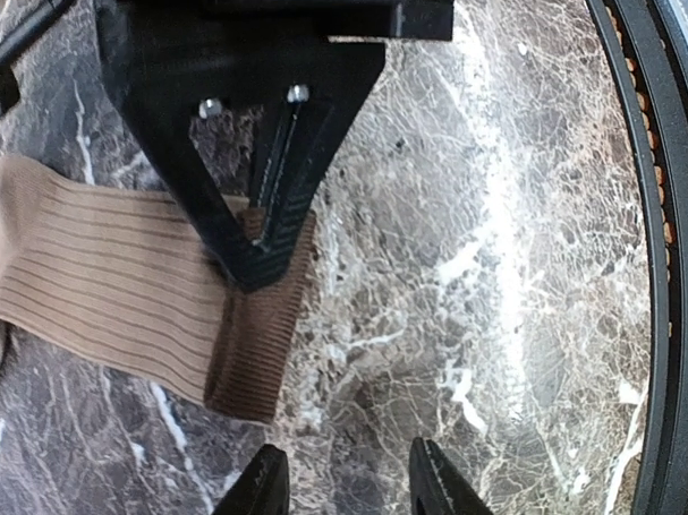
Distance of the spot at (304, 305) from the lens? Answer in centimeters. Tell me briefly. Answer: In camera coordinates, the spot at (304, 305) has a depth of 13.3 centimeters.
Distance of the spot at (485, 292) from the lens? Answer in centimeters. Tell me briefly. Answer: In camera coordinates, the spot at (485, 292) has a depth of 12.8 centimeters.
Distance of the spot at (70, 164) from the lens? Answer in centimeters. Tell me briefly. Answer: In camera coordinates, the spot at (70, 164) has a depth of 14.3 centimeters.
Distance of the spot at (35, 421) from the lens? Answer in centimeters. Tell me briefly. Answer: In camera coordinates, the spot at (35, 421) has a depth of 14.3 centimeters.
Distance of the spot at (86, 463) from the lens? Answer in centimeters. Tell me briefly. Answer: In camera coordinates, the spot at (86, 463) has a depth of 14.0 centimeters.
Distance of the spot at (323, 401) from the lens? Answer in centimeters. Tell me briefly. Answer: In camera coordinates, the spot at (323, 401) has a depth of 13.2 centimeters.
